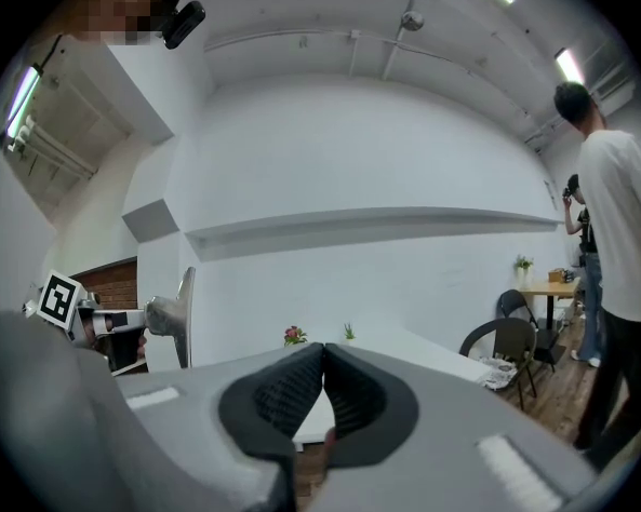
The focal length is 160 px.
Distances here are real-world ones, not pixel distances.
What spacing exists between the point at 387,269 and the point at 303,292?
527mm

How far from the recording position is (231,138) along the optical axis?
0.920m

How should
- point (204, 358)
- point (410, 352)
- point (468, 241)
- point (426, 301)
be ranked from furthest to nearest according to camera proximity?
point (468, 241)
point (426, 301)
point (204, 358)
point (410, 352)

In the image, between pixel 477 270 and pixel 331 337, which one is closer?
pixel 331 337

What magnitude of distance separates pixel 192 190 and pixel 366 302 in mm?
1272

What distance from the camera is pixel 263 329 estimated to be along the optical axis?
867mm

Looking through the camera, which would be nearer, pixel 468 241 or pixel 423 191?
pixel 423 191

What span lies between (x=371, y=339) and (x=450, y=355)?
42.8 cm

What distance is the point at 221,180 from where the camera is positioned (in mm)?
853

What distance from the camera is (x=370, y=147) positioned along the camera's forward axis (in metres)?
0.935

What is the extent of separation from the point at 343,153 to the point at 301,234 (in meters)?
0.567

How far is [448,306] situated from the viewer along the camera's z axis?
925 mm

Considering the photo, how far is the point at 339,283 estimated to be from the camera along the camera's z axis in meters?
0.929

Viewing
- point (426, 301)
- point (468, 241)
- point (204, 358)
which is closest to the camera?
point (204, 358)

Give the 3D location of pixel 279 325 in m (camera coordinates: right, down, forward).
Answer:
(-0.237, 0.398, 0.875)

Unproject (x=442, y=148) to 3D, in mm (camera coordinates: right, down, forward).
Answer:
(967, -874, 987)

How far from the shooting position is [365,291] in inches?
36.47

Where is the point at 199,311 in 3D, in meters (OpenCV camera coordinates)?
(-0.728, 0.327, 0.823)

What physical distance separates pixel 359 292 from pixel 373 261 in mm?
203

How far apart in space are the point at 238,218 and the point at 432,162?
133.3 cm

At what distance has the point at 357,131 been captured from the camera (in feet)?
3.150

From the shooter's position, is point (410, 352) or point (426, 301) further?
point (426, 301)

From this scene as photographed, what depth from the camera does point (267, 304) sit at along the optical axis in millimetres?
894
